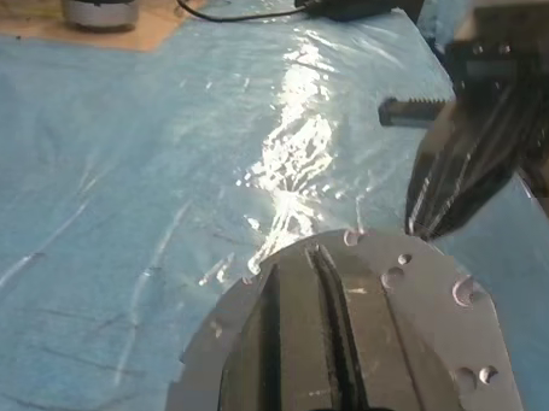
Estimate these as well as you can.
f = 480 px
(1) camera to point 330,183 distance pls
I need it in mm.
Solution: The depth is 320 mm.
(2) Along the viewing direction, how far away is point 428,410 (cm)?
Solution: Point 428,410 sits about 6.3 cm away.
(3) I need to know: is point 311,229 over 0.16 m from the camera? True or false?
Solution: true
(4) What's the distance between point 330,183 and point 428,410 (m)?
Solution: approx 0.261 m
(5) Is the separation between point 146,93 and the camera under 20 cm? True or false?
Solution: false
